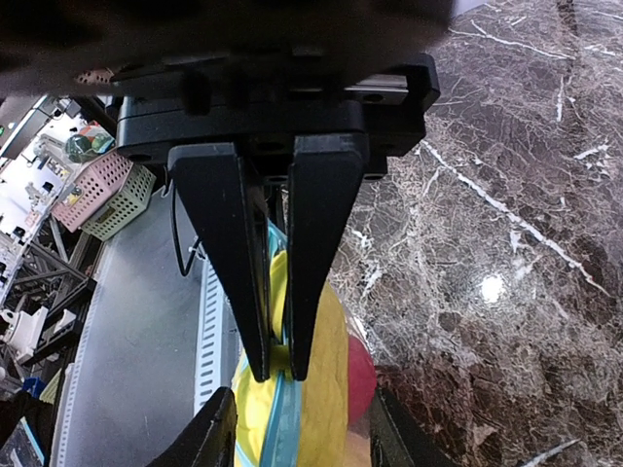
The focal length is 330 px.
From where this photo was taken, how far away is the point at x=491, y=92?
around 32.4 cm
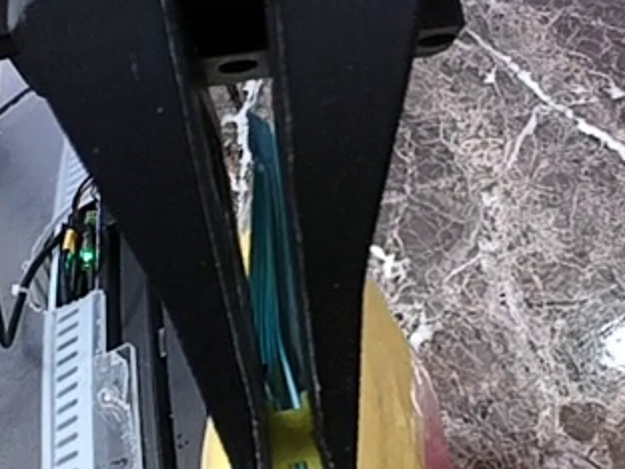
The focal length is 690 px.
From where this photo was taken, how far away is the point at x=309, y=105?
around 8.0 cm
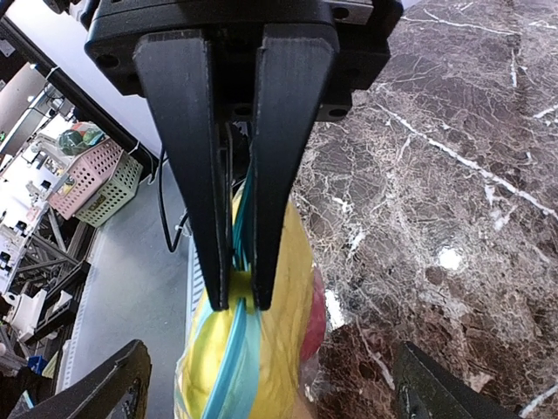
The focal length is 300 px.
From where this photo was taken, how far away is the point at x=85, y=89?
around 55.4 cm
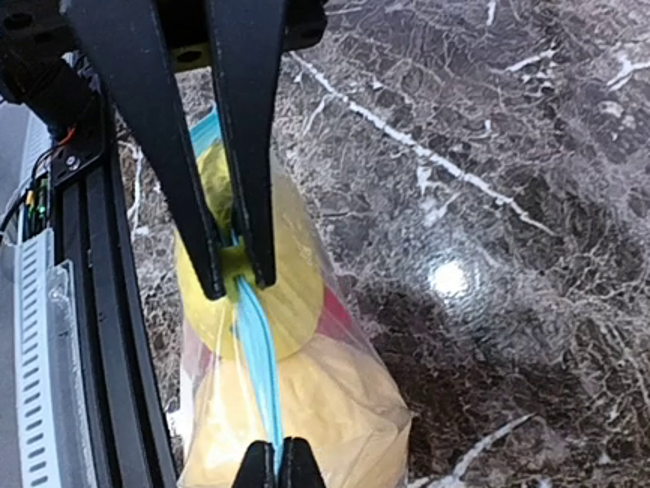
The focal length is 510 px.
From where this photo was taken, how far away is the point at x=8, y=8?
around 9.2 cm
